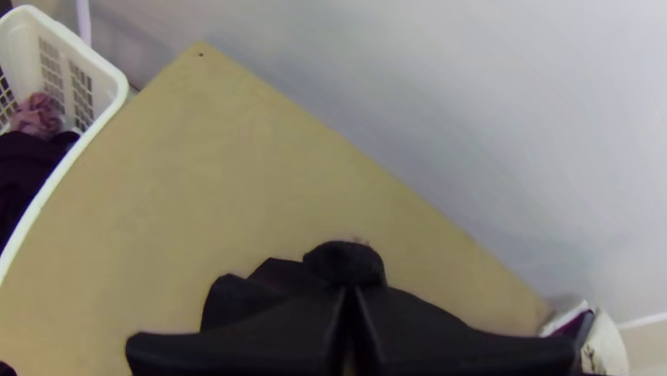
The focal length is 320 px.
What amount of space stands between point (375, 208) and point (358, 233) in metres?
0.058

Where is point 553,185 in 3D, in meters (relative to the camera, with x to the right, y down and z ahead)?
(0.400, -0.010, 0.487)

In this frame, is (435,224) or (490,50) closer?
(490,50)

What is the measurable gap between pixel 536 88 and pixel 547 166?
16.1cm

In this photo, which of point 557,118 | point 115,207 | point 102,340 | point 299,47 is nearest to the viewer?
point 102,340

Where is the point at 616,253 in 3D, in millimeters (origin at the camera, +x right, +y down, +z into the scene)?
(656, 142, 520)

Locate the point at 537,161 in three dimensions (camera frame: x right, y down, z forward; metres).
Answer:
(0.348, -0.049, 0.468)

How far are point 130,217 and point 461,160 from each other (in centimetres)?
52.7

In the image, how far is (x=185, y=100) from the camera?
0.419m

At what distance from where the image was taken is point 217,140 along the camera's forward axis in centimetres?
42.1

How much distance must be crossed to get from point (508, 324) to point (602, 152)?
398 millimetres

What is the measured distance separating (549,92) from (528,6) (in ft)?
0.433

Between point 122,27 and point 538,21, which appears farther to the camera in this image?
point 122,27

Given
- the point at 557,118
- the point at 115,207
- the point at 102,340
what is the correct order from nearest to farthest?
the point at 102,340 < the point at 115,207 < the point at 557,118

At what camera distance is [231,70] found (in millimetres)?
475

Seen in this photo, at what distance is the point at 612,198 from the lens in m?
0.432

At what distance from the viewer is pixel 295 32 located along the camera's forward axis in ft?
1.540

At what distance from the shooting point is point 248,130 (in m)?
0.450

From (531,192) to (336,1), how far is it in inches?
18.67

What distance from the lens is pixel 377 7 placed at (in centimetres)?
39.2

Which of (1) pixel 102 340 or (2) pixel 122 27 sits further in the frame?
(2) pixel 122 27

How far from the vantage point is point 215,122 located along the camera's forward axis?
1.412 feet

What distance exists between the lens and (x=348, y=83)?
0.516 metres
